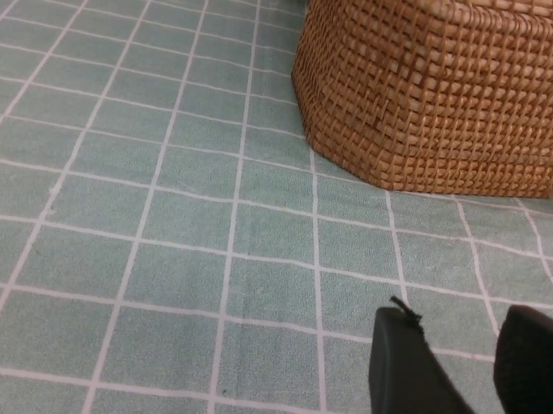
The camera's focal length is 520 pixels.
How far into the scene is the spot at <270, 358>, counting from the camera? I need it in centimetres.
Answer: 23.2 cm.
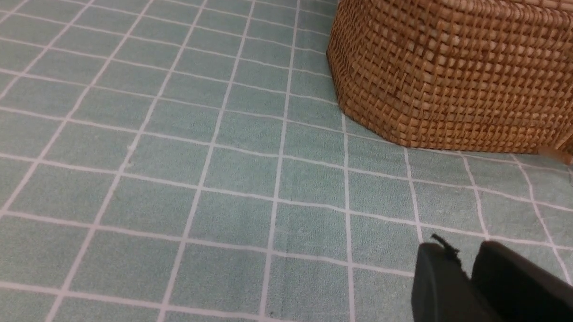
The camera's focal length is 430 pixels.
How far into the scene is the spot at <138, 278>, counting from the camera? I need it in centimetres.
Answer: 21.8 cm.
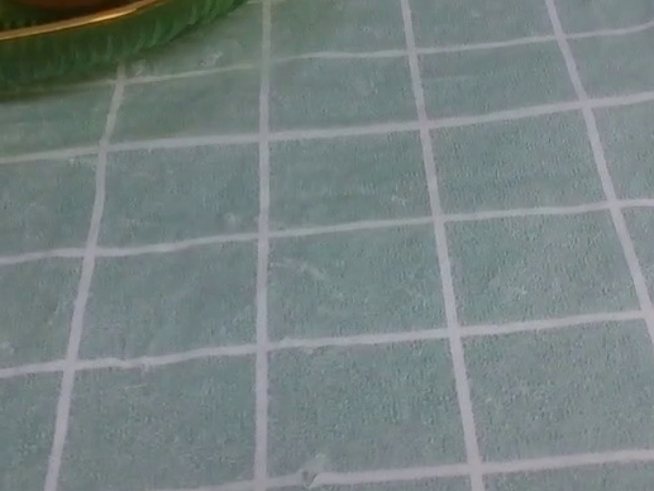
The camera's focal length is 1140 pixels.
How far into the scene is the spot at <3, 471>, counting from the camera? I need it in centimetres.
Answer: 27.3 cm.
